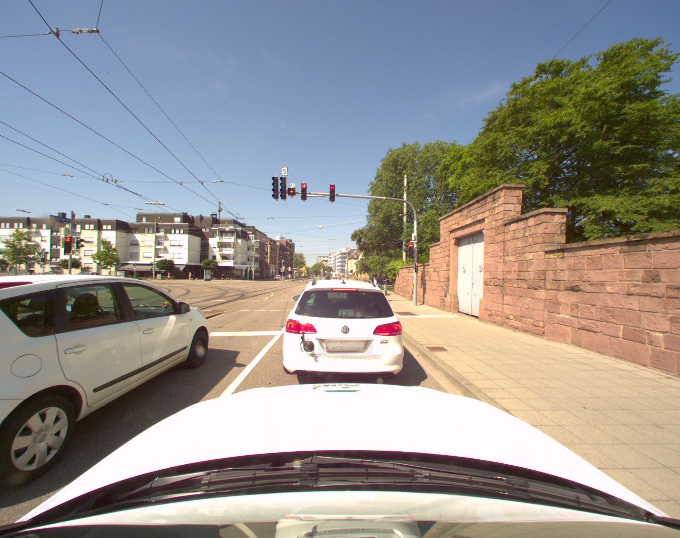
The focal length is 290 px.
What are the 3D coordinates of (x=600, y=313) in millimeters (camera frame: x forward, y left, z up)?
(5193, -4558, -775)

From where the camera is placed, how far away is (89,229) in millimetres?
59874

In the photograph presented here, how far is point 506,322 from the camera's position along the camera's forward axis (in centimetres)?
785

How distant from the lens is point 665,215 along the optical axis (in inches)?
428

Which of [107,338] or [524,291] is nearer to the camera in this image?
[107,338]

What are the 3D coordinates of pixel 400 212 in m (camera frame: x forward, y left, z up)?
(28.59, -5.83, 5.48)

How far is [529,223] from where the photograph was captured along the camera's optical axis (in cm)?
700

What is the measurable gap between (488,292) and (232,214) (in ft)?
50.4

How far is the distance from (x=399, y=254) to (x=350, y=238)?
13.6 metres

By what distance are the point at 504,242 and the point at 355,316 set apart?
20.4 ft

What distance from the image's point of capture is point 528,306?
699cm

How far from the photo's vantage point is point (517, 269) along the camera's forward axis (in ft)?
24.5

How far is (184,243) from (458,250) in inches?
2599

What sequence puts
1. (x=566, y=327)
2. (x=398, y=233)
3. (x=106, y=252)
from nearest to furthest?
(x=566, y=327), (x=398, y=233), (x=106, y=252)

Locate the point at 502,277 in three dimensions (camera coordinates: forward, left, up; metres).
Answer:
(8.06, -4.43, -0.23)

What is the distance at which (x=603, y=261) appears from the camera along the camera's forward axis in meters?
5.14

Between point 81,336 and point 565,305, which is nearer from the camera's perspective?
point 81,336

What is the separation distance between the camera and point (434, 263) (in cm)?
1362

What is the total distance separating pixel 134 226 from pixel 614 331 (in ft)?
259

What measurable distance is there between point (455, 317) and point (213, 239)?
7043cm

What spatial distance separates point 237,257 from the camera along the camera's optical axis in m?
70.4

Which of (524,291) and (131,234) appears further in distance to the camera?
(131,234)

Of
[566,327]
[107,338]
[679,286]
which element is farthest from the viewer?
[566,327]
